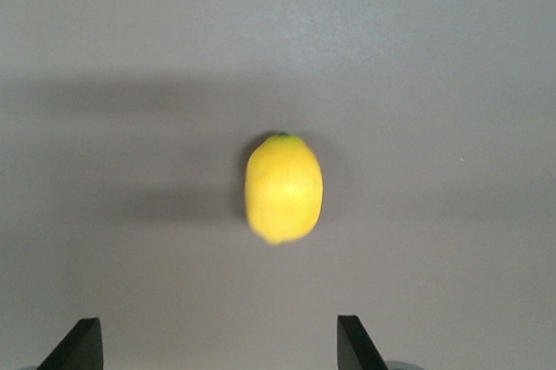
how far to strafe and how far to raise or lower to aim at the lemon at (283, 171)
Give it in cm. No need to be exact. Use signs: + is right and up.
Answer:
[+4, +5]
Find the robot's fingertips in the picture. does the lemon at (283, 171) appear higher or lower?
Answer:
higher
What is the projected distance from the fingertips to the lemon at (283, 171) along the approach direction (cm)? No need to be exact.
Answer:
13
